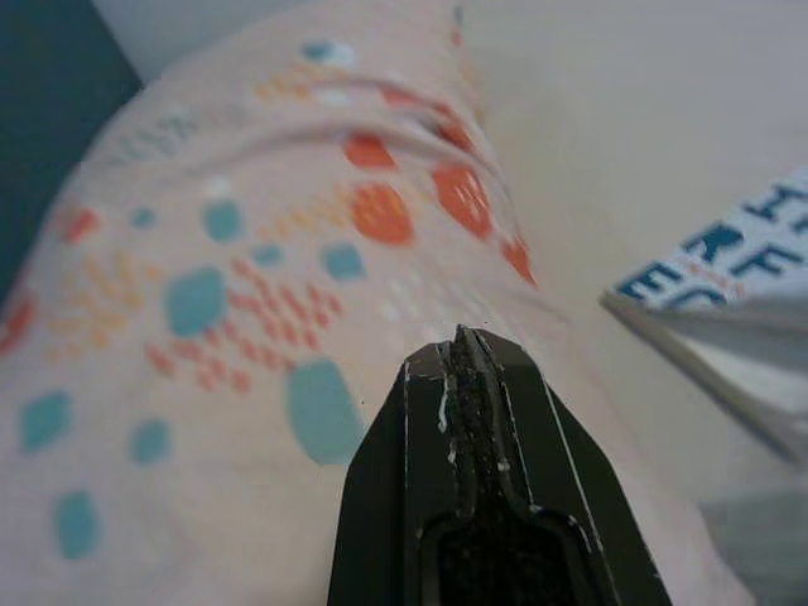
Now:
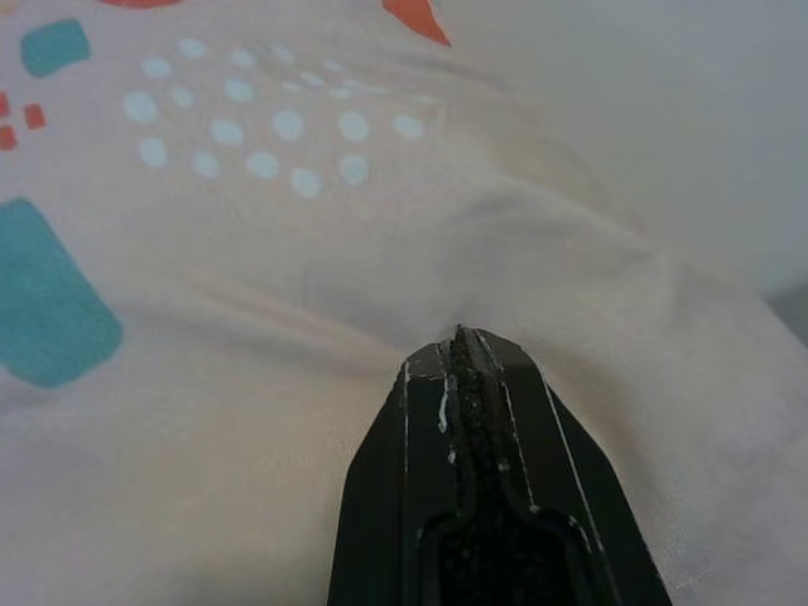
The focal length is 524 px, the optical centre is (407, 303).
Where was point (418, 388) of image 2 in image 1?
on the gripper
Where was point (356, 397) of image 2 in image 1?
hidden
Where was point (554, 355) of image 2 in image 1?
hidden
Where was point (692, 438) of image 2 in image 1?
hidden
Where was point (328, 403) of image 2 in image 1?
hidden
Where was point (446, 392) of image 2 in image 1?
on the gripper
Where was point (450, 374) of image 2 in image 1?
on the gripper
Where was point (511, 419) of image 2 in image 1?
on the gripper
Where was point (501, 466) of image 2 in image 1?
on the gripper
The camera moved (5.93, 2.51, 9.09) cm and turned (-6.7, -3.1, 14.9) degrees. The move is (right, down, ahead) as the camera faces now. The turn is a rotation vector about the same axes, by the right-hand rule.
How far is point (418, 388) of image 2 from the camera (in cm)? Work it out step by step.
In image 1: it moves with the camera, so can't triangulate
Depth by eye: about 8.0 cm
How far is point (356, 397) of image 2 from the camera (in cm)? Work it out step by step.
In image 1: hidden, so can't triangulate
Depth by eye: about 10.3 cm
